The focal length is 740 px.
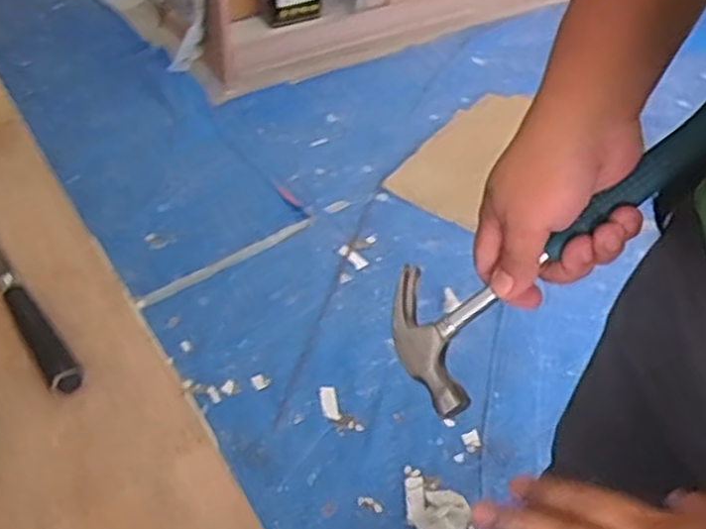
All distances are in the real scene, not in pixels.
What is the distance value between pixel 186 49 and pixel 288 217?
0.548m

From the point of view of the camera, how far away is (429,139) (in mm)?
1751

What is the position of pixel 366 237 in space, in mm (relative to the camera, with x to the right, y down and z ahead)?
(27, -56, 1536)

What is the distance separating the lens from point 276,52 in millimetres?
1907

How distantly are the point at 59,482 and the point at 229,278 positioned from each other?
38.98 inches

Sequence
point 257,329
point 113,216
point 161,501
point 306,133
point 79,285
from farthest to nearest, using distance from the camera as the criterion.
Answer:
point 306,133 → point 113,216 → point 257,329 → point 79,285 → point 161,501

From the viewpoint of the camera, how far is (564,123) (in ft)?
1.360

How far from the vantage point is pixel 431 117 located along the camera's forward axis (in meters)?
1.830

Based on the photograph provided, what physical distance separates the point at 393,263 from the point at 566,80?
42.68 inches

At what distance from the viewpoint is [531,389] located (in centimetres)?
126.5

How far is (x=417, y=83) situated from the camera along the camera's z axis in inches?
75.58

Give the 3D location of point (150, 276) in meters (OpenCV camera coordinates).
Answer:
(-0.396, 0.024, 1.423)

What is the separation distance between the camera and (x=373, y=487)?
114.7 centimetres

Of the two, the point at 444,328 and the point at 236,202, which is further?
the point at 236,202

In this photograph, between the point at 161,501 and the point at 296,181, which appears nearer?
the point at 161,501

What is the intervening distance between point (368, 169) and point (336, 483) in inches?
30.36

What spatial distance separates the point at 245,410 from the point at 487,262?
0.836m

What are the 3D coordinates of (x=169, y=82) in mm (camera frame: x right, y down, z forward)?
(-445, -441, 1766)

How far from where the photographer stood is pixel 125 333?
55.5 centimetres

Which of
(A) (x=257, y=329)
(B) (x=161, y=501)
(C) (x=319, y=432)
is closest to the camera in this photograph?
(B) (x=161, y=501)

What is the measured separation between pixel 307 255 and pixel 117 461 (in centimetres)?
104.3

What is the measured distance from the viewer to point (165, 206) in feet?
5.119

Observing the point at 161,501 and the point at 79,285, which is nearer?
the point at 161,501
